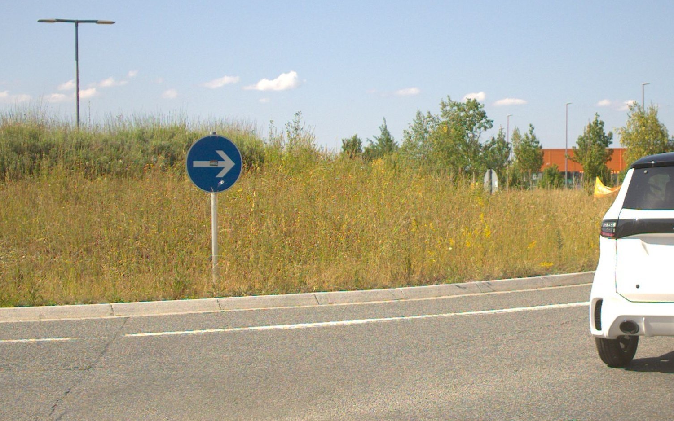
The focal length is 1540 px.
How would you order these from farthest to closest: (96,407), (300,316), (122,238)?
1. (122,238)
2. (300,316)
3. (96,407)

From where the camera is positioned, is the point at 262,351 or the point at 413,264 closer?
the point at 262,351

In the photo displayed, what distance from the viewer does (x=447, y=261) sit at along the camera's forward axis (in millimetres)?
16844

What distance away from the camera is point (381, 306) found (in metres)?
14.7

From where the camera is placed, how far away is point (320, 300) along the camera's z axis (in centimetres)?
1465

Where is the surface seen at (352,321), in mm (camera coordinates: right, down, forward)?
(136, 963, 13505)

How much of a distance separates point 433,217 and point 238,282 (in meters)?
5.27

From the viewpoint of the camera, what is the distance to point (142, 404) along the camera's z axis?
906 centimetres

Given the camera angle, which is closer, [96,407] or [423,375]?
[96,407]

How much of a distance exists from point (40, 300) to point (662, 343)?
21.6 feet

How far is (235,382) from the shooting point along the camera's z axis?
10024 millimetres

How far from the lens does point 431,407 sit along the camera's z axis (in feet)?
29.9

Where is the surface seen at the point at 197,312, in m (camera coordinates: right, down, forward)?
(-1.27, 0.92, 14.07)

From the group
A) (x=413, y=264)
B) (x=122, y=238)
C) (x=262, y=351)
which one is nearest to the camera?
(x=262, y=351)

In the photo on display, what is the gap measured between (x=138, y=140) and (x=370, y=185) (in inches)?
145

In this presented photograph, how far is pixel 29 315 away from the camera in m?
13.6

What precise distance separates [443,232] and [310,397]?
1037 centimetres

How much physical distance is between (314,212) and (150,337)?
700 centimetres

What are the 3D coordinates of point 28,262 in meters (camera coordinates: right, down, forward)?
(-3.32, 0.56, 16.59)

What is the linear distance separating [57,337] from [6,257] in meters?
4.30

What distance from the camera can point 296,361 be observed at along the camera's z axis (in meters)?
10.9

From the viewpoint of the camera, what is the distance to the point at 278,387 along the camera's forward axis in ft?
32.1

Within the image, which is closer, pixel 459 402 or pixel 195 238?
pixel 459 402
